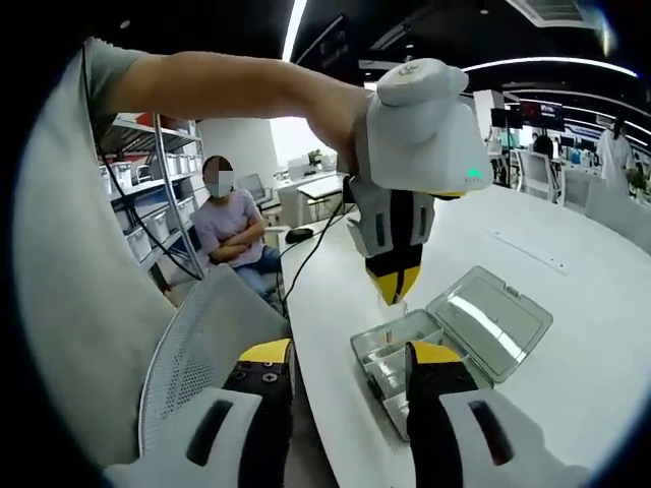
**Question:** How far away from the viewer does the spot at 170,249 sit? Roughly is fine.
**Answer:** About 1.81 m.

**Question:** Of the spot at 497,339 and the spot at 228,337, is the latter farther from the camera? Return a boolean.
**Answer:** True

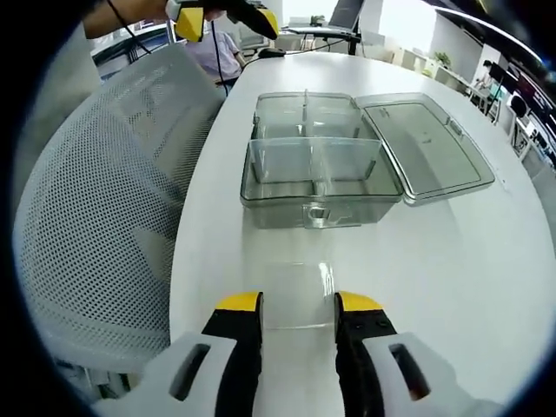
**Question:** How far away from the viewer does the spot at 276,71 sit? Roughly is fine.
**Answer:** About 0.37 m.

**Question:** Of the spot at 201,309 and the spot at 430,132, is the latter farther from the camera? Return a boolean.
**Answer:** True

